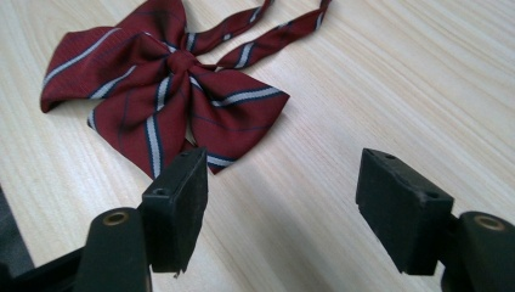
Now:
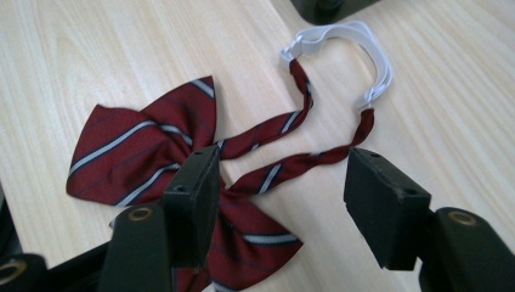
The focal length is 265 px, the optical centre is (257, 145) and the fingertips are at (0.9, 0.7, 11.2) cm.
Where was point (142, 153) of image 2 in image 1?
[115, 49]
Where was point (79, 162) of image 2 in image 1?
[53, 71]
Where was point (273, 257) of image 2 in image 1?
[263, 111]
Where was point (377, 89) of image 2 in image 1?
out of view
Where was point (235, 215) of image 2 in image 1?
[216, 82]
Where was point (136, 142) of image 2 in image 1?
[108, 44]
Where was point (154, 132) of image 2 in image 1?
[125, 33]
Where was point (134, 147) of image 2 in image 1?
[106, 48]
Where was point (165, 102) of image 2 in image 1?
[135, 16]
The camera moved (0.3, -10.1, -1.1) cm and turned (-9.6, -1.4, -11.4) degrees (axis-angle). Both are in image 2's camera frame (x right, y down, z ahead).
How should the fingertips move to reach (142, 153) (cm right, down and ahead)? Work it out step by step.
Same point in image 1: (115, 49)
Lens distortion: small
Corrected for the turn = (115, 49) rotated by (9.6, 1.4, 11.4) degrees = (139, -32)
Disparity in y = -32 - 153 = -185 px
Pixels from centre = -32 - 145 = -177 px
Depth = (focal length * move down - pixels from centre * move ahead) / disparity = (265 * (-10.1) - (-177) * (-1.1)) / (-185) = (-2676.5 - 194.7) / (-185) = -2871.2 / (-185) = 15.5 cm
Right of the camera = (x - centre x) * depth / focal length = (142 - 257) * 15.5 / 265 = -6.7 cm
Down from the camera = (y - centre y) * depth / focal length = (153 - 145) * 15.5 / 265 = 0.5 cm
Offset = (right, down, depth) - fingertips = (-6.7, 0.5, 15.5) - (0.9, 0.7, 11.2) = (-7.6, -0.2, 4.3) cm
Between the fingers? no
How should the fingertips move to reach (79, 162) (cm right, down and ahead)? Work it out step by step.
Same point in image 1: (53, 71)
Lens distortion: small
Corrected for the turn = (53, 71) rotated by (9.6, 1.4, 11.4) degrees = (72, -19)
Disparity in y = -19 - 162 = -181 px
Pixels from centre = -19 - 145 = -164 px
Depth = (focal length * move down - pixels from centre * move ahead) / disparity = (265 * (-10.1) - (-164) * (-1.1)) / (-181) = (-2676.5 - 180.4) / (-181) = -2856.9 / (-181) = 15.8 cm
Right of the camera = (x - centre x) * depth / focal length = (79 - 257) * 15.8 / 265 = -10.6 cm
Down from the camera = (y - centre y) * depth / focal length = (162 - 145) * 15.8 / 265 = 1.0 cm
Offset = (right, down, depth) - fingertips = (-10.6, 1.0, 15.8) - (0.9, 0.7, 11.2) = (-11.5, 0.3, 4.6) cm
Between the fingers? no
